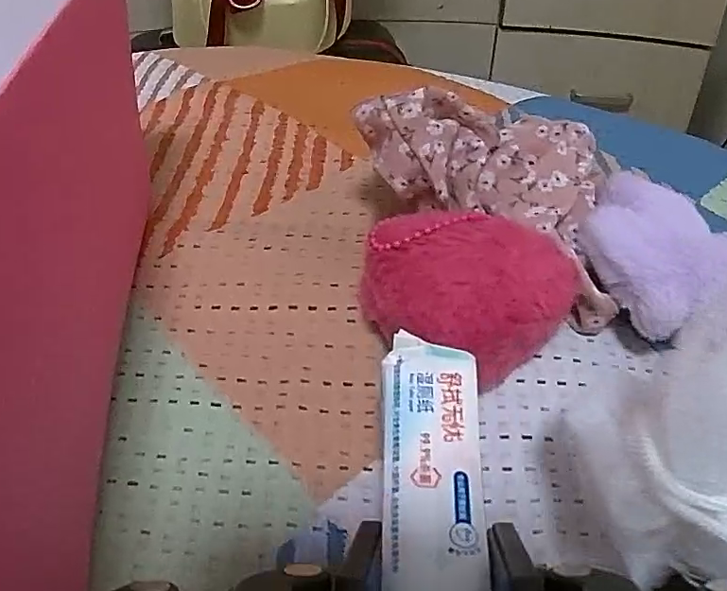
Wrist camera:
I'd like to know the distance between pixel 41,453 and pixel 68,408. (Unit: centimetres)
about 2.3 cm

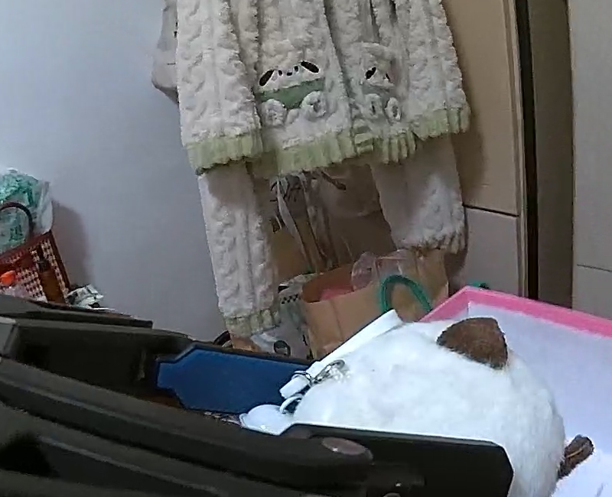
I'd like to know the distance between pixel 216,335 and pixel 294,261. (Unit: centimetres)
about 36.1 cm

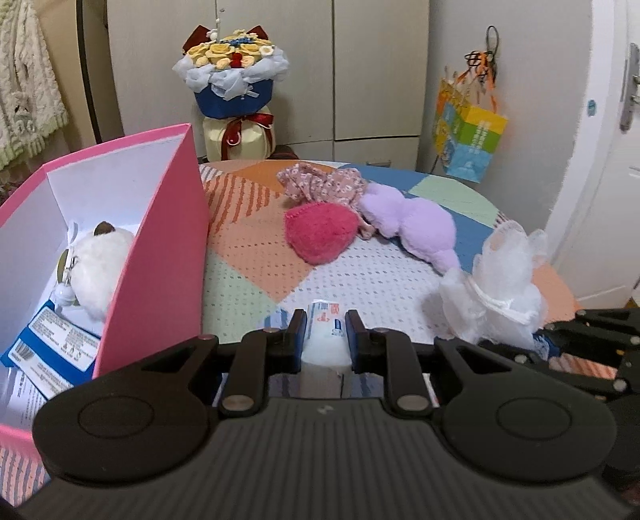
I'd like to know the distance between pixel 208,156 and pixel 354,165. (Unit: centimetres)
about 48.5 cm

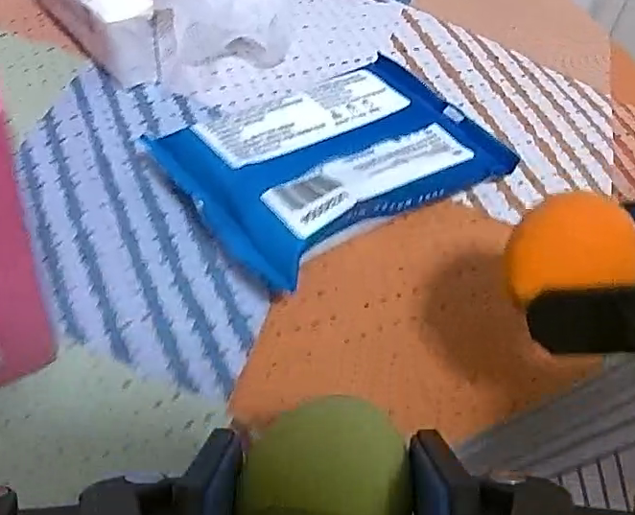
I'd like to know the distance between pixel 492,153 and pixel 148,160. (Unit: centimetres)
about 13.6 cm

